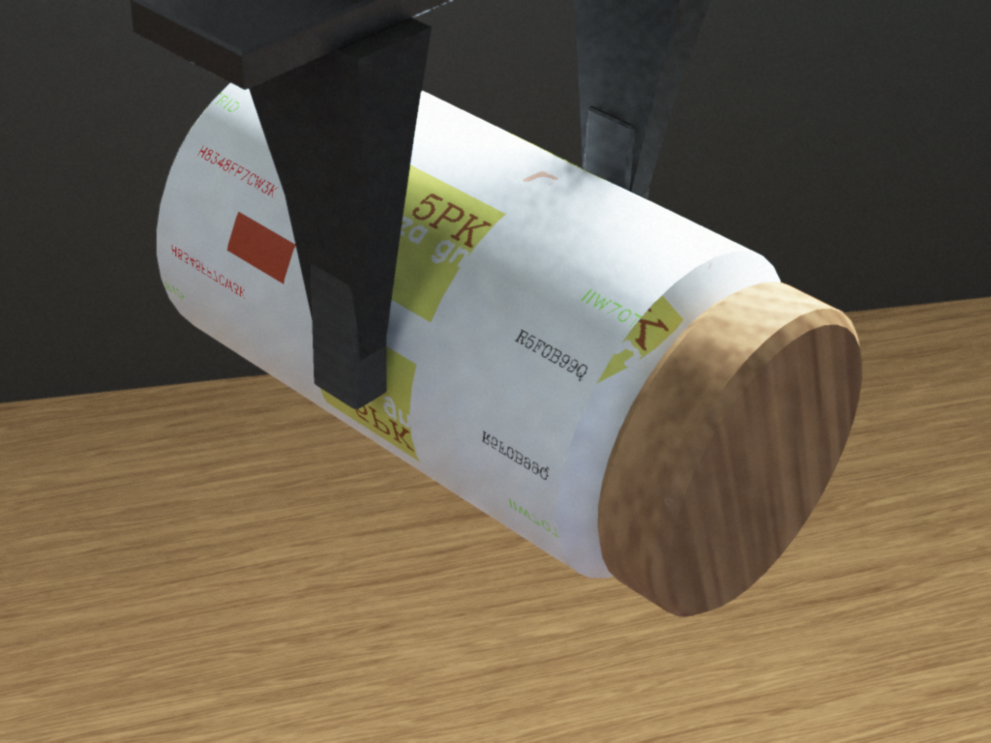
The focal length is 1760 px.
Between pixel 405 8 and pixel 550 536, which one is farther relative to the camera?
pixel 550 536

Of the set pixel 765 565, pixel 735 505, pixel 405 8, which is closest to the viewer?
pixel 405 8

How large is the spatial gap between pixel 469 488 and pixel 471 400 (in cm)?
2.0

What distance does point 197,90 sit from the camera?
102.92 inches

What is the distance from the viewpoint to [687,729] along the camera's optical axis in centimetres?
198.8

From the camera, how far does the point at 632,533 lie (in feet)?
0.925

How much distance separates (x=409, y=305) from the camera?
301 millimetres

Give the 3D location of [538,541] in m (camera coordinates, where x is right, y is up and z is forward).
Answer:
(0.007, -0.029, 0.302)

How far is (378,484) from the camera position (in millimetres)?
2508

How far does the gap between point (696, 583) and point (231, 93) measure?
0.128 meters

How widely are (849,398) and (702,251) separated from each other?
4.1 centimetres

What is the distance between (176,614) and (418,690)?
35.5cm

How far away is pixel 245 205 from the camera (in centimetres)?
32.3

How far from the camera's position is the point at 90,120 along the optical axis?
8.534 feet

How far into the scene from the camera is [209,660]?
213.0 centimetres

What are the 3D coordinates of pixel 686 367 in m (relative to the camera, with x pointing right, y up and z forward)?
(0.030, 0.001, 0.277)

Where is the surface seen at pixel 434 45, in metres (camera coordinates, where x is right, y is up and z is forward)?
(-0.093, 0.492, 2.657)

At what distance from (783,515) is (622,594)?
194.9 cm

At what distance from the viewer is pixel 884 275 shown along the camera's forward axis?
2986 mm

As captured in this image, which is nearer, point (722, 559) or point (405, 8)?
point (405, 8)

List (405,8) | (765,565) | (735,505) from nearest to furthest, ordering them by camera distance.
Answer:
(405,8) → (735,505) → (765,565)

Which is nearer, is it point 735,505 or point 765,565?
point 735,505

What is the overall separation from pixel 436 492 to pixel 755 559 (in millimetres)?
2181
